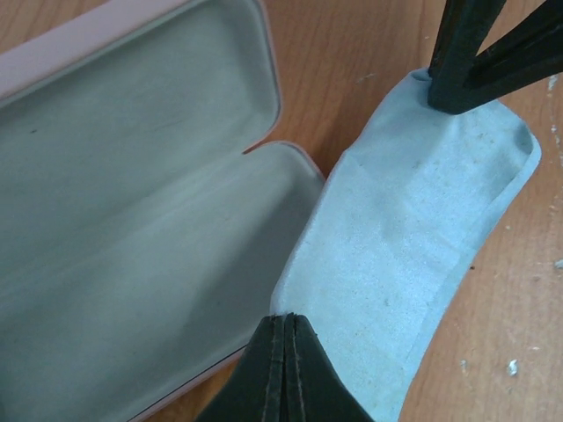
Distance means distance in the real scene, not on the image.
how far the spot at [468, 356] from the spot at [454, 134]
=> 88 millimetres
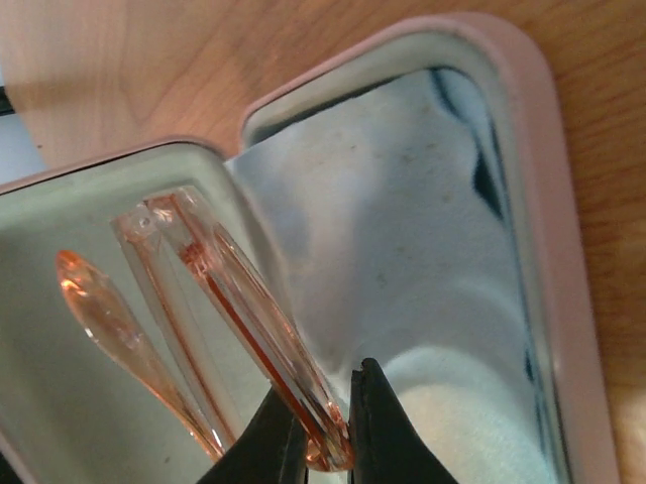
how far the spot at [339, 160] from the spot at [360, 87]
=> 16 millimetres
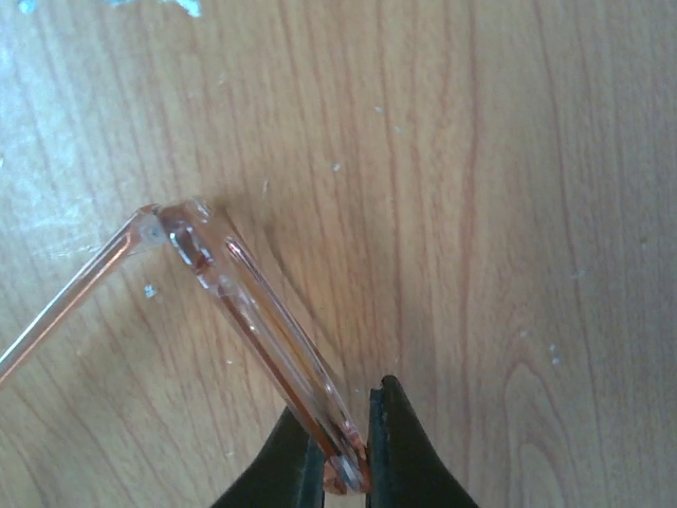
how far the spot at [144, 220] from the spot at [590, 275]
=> 114 millimetres
